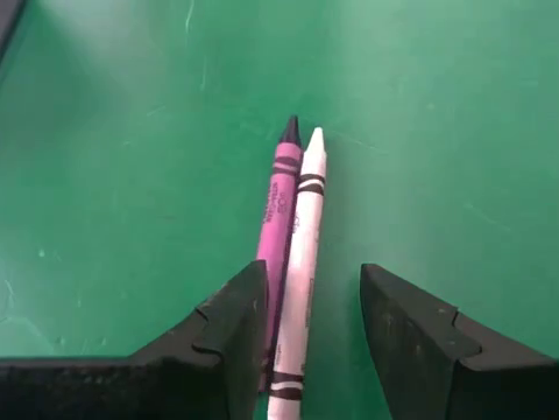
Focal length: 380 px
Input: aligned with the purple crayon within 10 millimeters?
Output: No
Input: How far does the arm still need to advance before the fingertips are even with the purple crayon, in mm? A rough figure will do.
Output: 24
